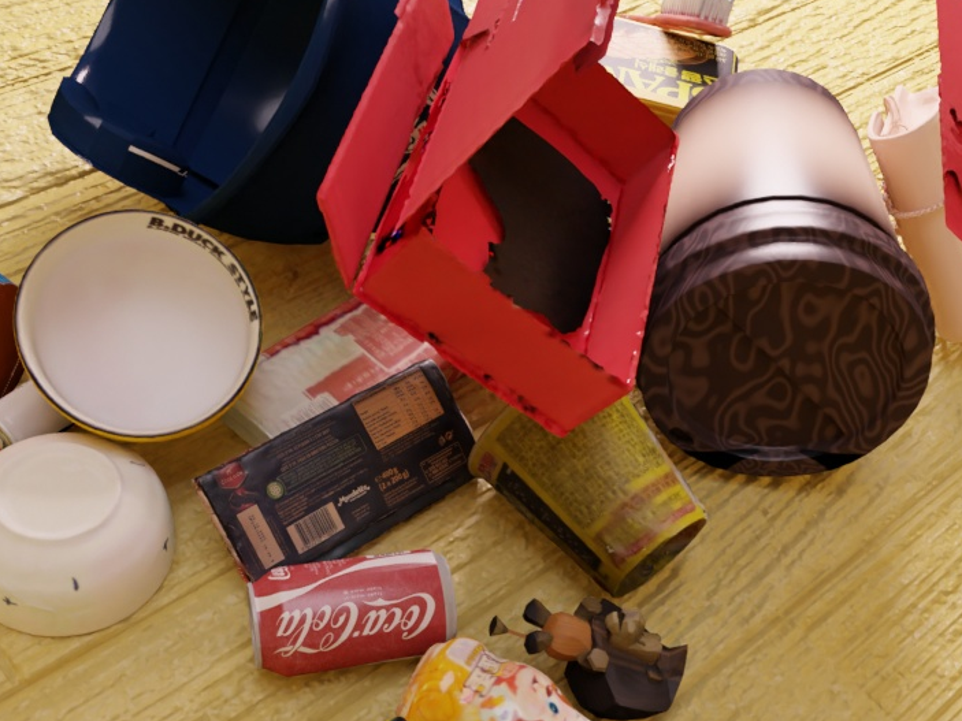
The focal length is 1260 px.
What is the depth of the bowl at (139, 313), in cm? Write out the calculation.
Edges: (15, 322), (262, 324)
Real size ≈ 12.8 cm
Apparent size = √((262 - 15)² + (324 - 322)²) = 247 px
Depth = focal length · real size / apparent size = 1260 · 12.8 / 247 = 65.3 cm
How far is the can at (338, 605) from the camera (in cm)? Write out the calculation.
Edges: (251, 628), (455, 600)
Real size ≈ 10.2 cm
Apparent size = √((455 - 251)² + (628 - 600)²) = 206 px
Depth = focal length · real size / apparent size = 1260 · 10.2 / 206 = 62.4 cm
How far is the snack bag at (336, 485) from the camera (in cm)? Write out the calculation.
Edges: (225, 539), (465, 417)
Real size ≈ 14.4 cm
Apparent size = √((465 - 225)² + (539 - 417)²) = 269 px
Depth = focal length · real size / apparent size = 1260 · 14.4 / 269 = 67.4 cm
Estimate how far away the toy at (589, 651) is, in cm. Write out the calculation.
Edges: (526, 603), (671, 706)
Real size ≈ 8.9 cm
Apparent size = √((671 - 526)² + (706 - 603)²) = 178 px
Depth = focal length · real size / apparent size = 1260 · 8.9 / 178 = 63.0 cm
